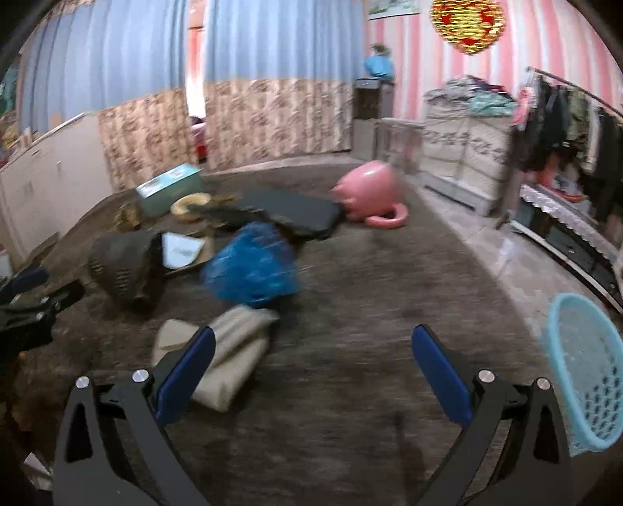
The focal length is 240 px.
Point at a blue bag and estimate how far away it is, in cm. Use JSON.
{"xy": [254, 269], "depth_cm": 17.7}
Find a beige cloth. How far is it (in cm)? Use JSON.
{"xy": [238, 329], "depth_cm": 15.3}
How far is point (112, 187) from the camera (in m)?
1.609
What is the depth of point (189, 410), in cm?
12.3
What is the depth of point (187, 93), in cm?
162.0
